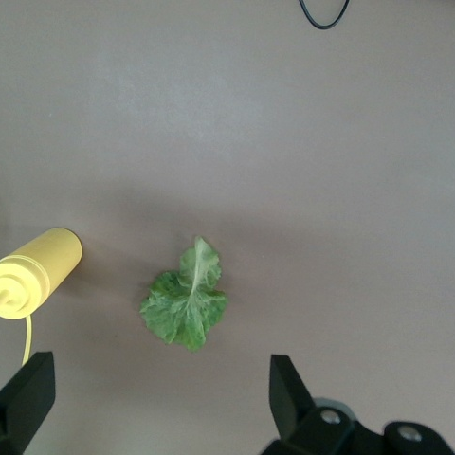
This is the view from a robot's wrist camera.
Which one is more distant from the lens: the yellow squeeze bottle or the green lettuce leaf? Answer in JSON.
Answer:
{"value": "green lettuce leaf"}
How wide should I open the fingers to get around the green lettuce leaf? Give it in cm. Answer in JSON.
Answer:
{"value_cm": 10.7}
